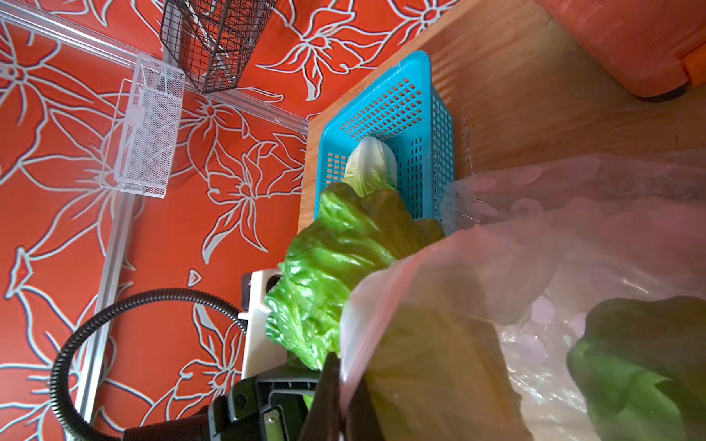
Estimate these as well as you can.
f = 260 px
Relative to point (322, 220), point (198, 419) is further back by 0.059m.
The z-distance from the camera to point (357, 176) is 0.434m.
Measured in 3D, the distance from point (198, 419) to point (357, 176) is 0.339m.
The image puts point (396, 80) at a depth of 0.368m.
